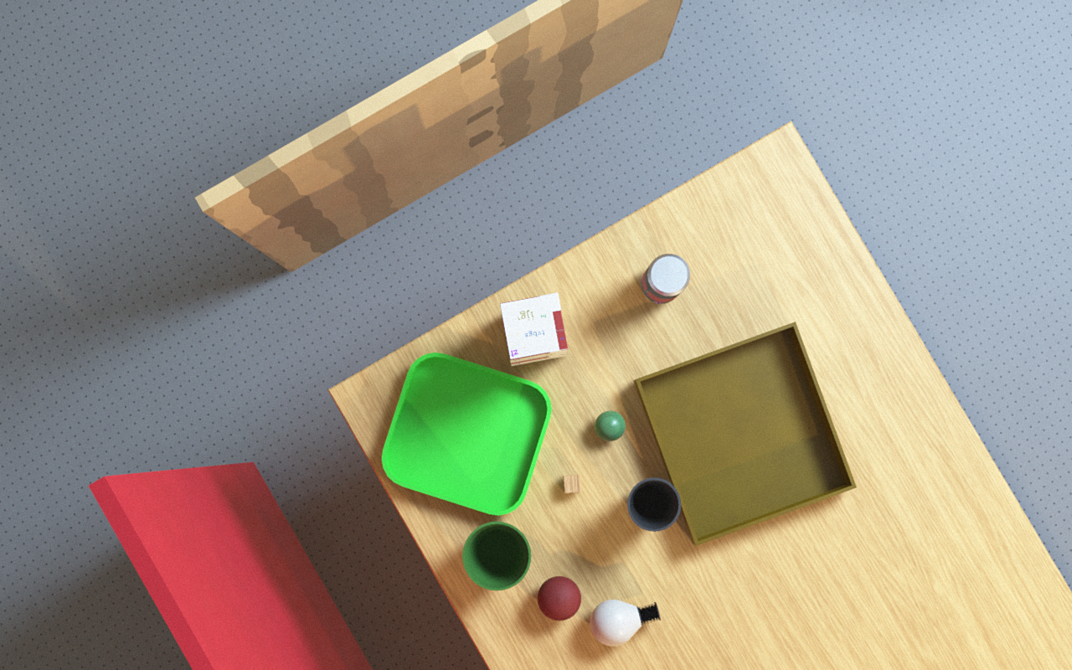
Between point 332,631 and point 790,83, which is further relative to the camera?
point 790,83

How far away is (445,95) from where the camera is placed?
2.31 m

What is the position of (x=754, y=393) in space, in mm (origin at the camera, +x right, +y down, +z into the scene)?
(285, 76, 2306)

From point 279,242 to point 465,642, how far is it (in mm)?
761

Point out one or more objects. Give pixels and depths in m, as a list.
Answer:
- box (534, 329): 2.121 m

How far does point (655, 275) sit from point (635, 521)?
12.02 inches

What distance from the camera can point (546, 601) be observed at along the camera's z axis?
2242 mm

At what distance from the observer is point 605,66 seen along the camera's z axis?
109.00 inches

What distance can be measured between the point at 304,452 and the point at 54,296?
0.50 m

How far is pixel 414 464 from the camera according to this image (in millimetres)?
2299

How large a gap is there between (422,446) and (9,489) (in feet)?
3.23

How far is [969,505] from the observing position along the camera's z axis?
90.63 inches

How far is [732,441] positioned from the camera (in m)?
2.30

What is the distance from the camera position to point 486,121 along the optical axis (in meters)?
2.65

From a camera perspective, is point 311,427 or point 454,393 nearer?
point 454,393

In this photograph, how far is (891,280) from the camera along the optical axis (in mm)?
2977

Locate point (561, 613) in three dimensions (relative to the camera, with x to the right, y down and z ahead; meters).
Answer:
(0.032, 0.353, 2.241)

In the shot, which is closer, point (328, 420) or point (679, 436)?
point (679, 436)
